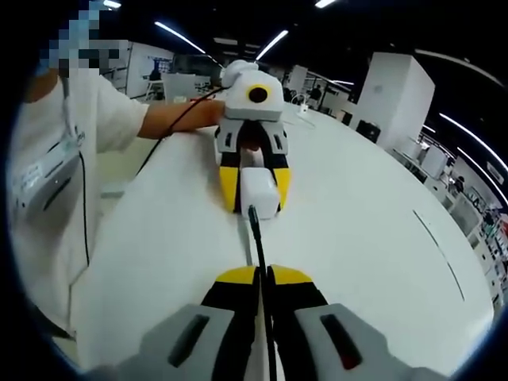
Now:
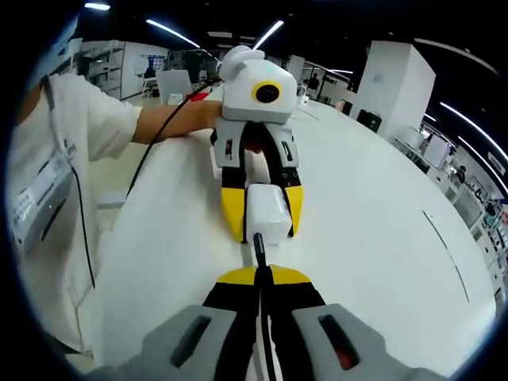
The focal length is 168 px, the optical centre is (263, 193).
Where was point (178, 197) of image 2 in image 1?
[184, 178]
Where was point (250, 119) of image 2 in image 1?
[247, 118]
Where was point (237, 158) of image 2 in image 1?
[235, 145]
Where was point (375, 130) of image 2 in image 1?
[374, 141]
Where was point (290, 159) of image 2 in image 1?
[280, 148]
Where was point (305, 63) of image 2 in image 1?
[307, 73]
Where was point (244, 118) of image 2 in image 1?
[242, 117]
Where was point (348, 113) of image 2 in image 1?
[347, 124]
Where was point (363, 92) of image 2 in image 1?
[363, 103]
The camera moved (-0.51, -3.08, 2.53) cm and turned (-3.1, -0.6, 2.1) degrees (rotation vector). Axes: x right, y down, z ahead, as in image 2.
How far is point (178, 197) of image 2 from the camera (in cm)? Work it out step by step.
Match in image 1: (184, 178)
Lens distortion: too large to triangulate
Estimated depth ≈ 17.2 cm
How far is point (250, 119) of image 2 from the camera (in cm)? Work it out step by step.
Match in image 1: (247, 118)
Lens distortion: too large to triangulate
Estimated depth ≈ 17.9 cm
